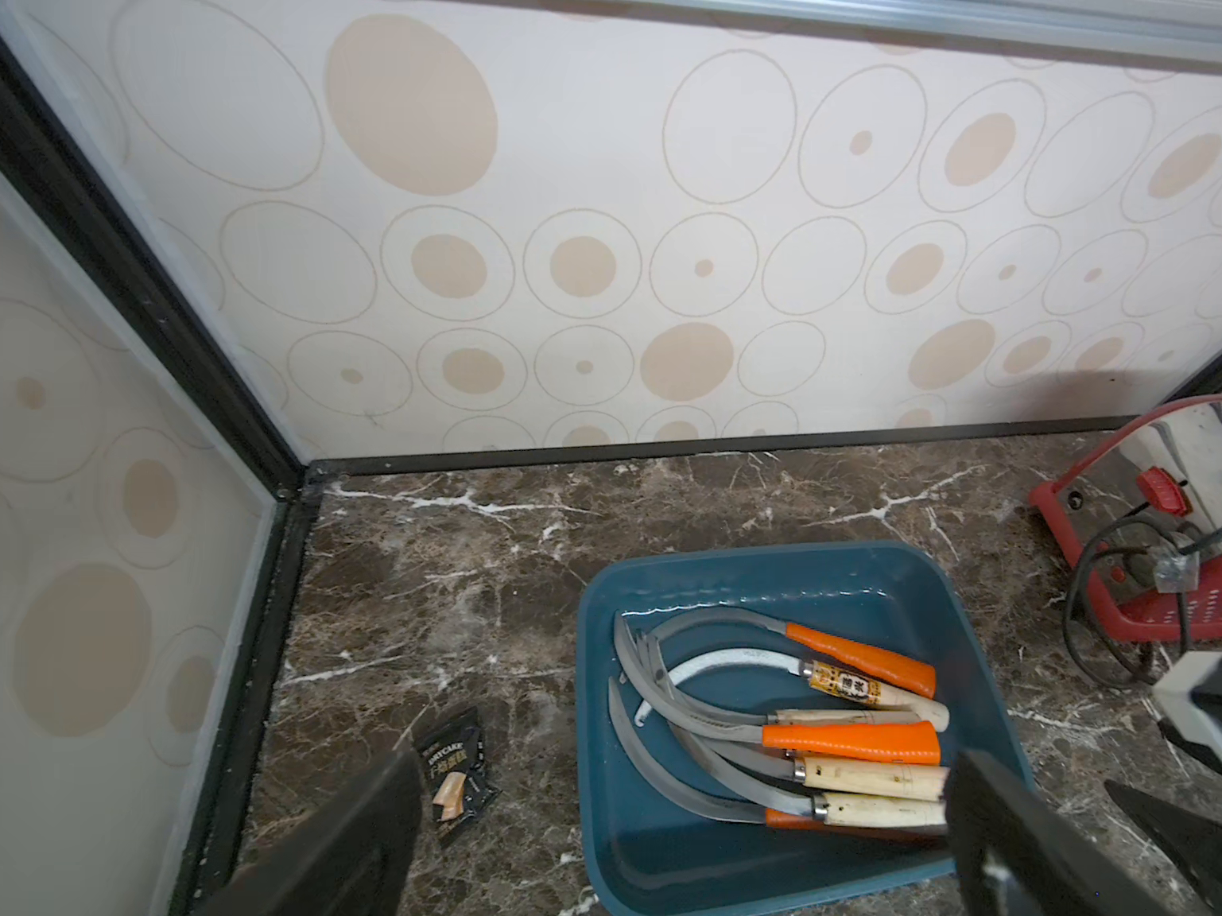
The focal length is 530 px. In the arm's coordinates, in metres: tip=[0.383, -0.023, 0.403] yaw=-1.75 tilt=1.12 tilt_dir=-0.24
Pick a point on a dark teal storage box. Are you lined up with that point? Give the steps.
Dark teal storage box: pixel (682, 869)
Going straight down, the gripper lands at: (617, 874)
Offset right in the image ≈ 0.049 m
Offset up in the image ≈ 0.004 m
Image right, in the arm's axes = (cos(yaw), sin(yaw)) = (cos(-1.75), sin(-1.75)) = (-0.178, -0.984)
Image up, in the arm's axes = (-sin(yaw), cos(yaw)) = (0.984, -0.178)
Move = offset right × image right + offset up × image up = 0.049 × (-0.178, -0.984) + 0.004 × (0.984, -0.178) = (-0.005, -0.049) m
Goal = tip + move = (0.383, -0.023) + (-0.005, -0.049) = (0.378, -0.072) m
Length of the move = √((-0.005)² + (-0.049)²) = 0.049 m
Lined up (within 0.02 m)? 0.049 ≥ 0.02, so no
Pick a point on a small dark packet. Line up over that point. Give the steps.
Small dark packet: pixel (448, 747)
Going straight down, the gripper lands at: (617, 874)
Offset right in the image ≈ -0.139 m
Offset up in the image ≈ 0.077 m
Image right, in the arm's axes = (cos(yaw), sin(yaw)) = (cos(-1.75), sin(-1.75)) = (-0.178, -0.984)
Image up, in the arm's axes = (-sin(yaw), cos(yaw)) = (0.984, -0.178)
Move = offset right × image right + offset up × image up = -0.139 × (-0.178, -0.984) + 0.077 × (0.984, -0.178) = (0.101, 0.123) m
Goal = tip + move = (0.383, -0.023) + (0.101, 0.123) = (0.484, 0.100) m
Length of the move = √(0.101² + 0.123²) = 0.159 m
Lined up before the move (within 0.02 m)? 0.159 ≥ 0.02, so no
